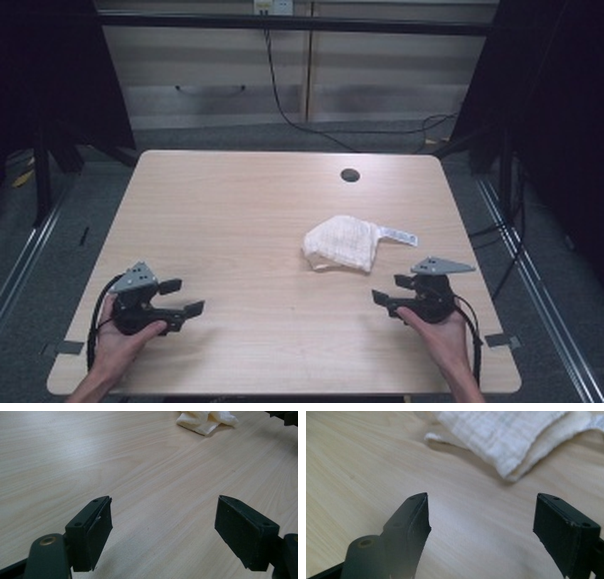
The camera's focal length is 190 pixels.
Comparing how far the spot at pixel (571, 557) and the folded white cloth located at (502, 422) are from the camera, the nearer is the spot at pixel (571, 557).
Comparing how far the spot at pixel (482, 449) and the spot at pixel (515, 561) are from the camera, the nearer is the spot at pixel (515, 561).
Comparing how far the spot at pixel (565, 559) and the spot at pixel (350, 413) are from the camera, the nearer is the spot at pixel (565, 559).
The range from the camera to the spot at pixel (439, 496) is 0.176 m.
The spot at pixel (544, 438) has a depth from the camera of 0.170 m.
